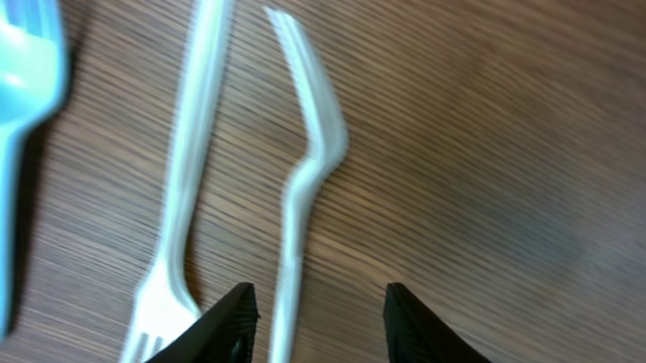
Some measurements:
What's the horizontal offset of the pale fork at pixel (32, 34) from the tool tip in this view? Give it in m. Left 0.099 m.
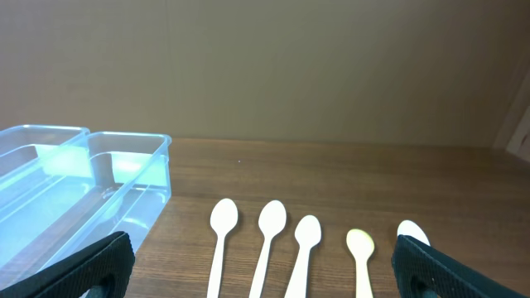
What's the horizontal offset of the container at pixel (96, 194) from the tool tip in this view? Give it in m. Left 0.268 m.
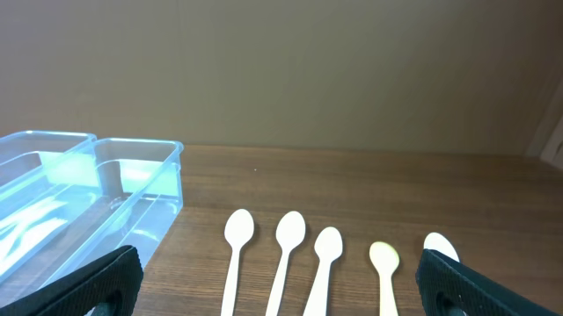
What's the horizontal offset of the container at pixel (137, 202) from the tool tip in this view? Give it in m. Left 0.146 m.
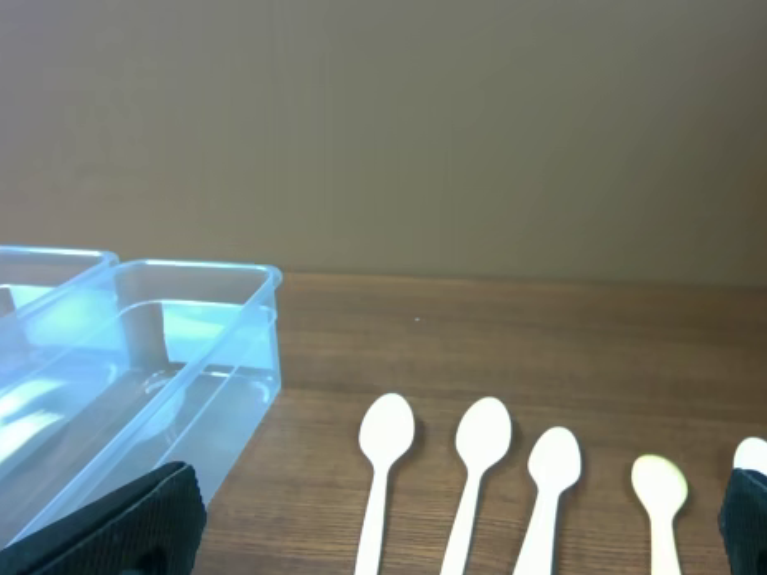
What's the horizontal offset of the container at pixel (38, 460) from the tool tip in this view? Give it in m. Left 0.282 m.
